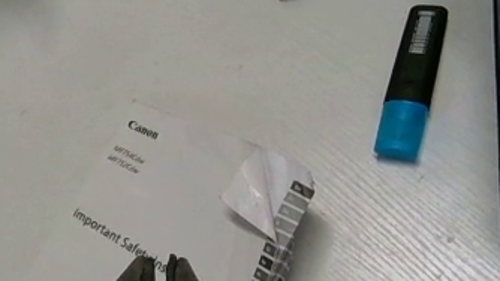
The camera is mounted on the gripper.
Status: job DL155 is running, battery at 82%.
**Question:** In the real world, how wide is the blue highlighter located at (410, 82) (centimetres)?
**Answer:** 2.6 cm

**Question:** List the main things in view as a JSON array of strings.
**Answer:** ["white Canon booklet", "blue and black highlighter", "dark gripper tips", "light grey surface"]

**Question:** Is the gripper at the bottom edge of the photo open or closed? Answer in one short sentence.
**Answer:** The gripper looks slightly open, with a narrow gap between its dark tips.

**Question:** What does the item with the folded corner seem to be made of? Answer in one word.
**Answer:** Paper

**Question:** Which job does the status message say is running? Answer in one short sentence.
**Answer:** The running job is DL155.

